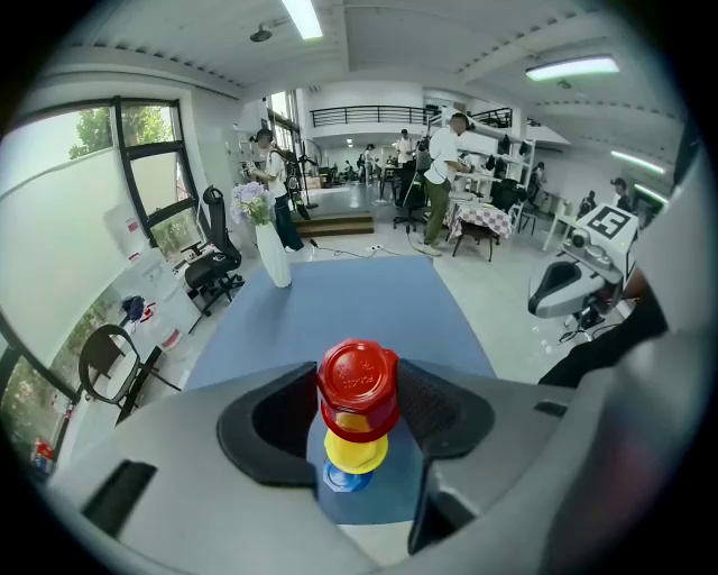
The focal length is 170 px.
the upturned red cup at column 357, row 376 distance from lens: 0.09 m.
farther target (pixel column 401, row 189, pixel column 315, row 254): Pixel column 401, row 189.
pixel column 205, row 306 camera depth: 1.45 m.
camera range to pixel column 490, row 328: 1.21 m.
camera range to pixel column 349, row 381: 0.09 m.
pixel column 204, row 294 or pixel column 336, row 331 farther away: Pixel column 204, row 294.
